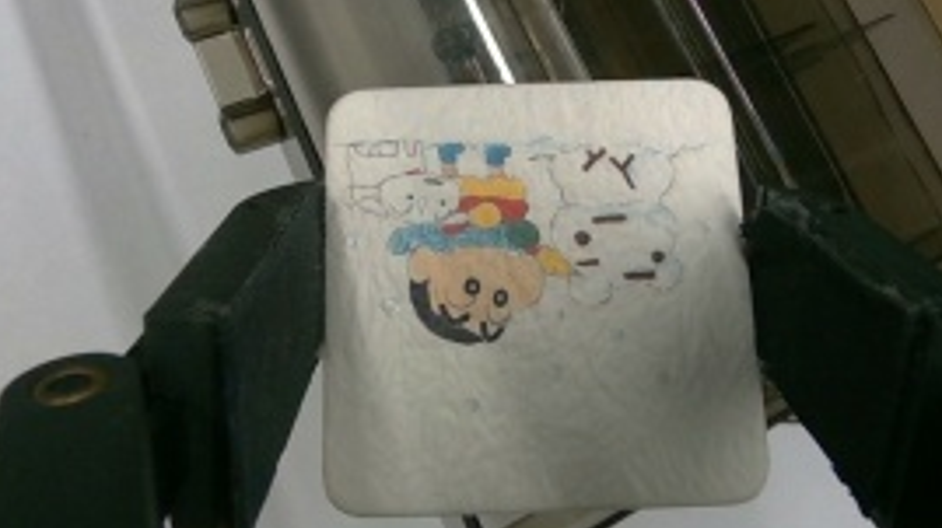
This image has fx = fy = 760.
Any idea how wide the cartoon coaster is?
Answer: 5.0 centimeters
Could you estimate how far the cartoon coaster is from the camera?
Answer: 8.9 centimeters
